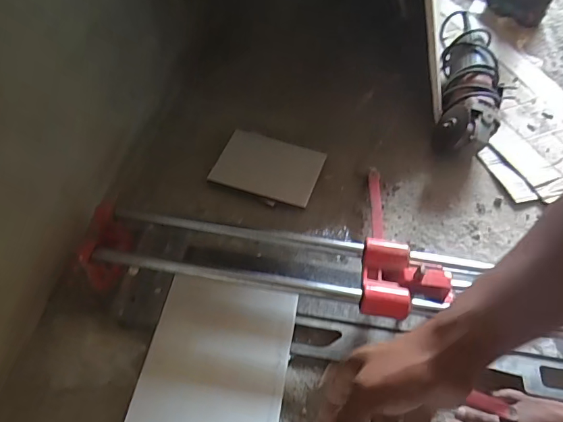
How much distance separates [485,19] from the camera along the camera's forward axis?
2.981ft

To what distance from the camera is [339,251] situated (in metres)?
0.468

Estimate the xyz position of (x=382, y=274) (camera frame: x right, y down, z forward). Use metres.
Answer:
(0.105, 0.066, 0.449)

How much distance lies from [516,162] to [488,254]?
18.9cm

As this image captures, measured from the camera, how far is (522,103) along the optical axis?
2.457ft

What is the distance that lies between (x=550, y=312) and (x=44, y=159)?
0.505 metres

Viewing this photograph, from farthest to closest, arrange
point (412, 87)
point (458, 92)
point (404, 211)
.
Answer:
point (412, 87) > point (458, 92) > point (404, 211)

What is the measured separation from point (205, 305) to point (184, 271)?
49 millimetres

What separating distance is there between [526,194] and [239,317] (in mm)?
460

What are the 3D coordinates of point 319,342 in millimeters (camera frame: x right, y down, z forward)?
(41, 143, 470)

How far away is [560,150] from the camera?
69.1cm

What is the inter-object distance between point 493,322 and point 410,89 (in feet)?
1.990

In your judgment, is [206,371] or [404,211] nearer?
[206,371]

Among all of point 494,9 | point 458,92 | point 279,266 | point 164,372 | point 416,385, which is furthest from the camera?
point 494,9

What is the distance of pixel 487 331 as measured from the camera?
0.304m

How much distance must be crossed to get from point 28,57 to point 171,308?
1.083 feet

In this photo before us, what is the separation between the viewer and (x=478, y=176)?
65.3 cm

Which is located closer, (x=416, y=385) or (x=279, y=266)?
(x=416, y=385)

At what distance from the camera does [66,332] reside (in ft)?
1.502

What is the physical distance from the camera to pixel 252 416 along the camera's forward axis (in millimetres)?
411

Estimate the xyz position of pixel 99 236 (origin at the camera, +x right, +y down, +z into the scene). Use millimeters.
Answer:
(-202, 28, 481)

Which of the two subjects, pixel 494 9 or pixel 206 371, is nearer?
pixel 206 371

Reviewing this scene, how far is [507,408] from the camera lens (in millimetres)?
414
